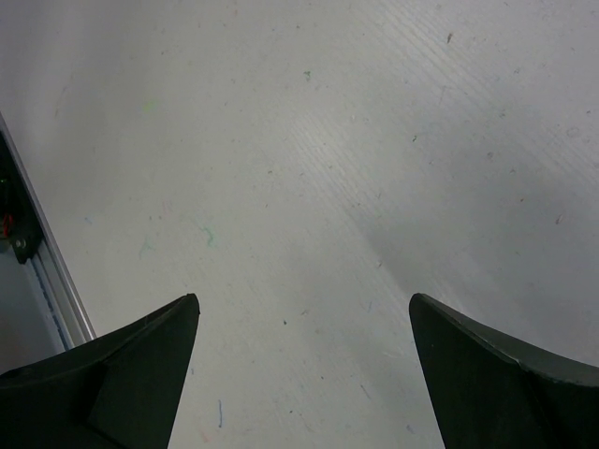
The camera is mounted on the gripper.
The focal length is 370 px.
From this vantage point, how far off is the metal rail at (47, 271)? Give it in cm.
47.2 cm

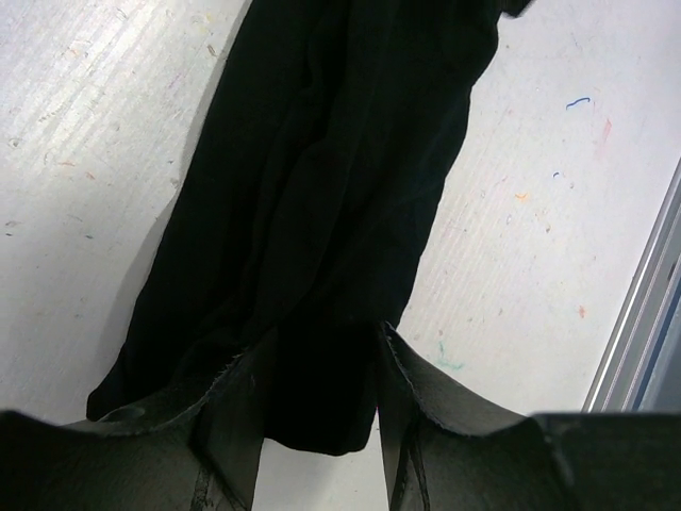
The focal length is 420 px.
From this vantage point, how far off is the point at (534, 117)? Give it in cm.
22.0 cm

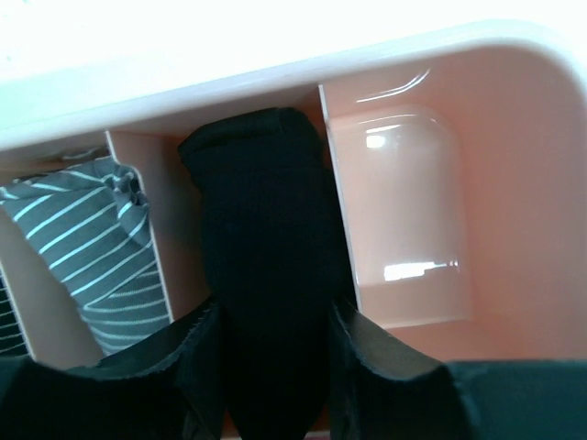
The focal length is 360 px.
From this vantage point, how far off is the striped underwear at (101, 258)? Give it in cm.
12.4 cm

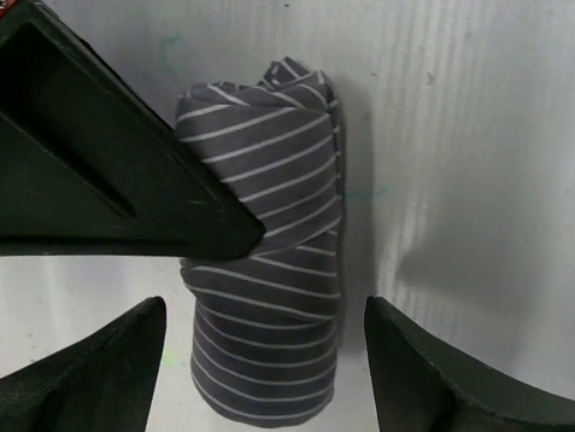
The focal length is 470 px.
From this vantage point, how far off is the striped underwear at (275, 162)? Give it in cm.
13.3 cm

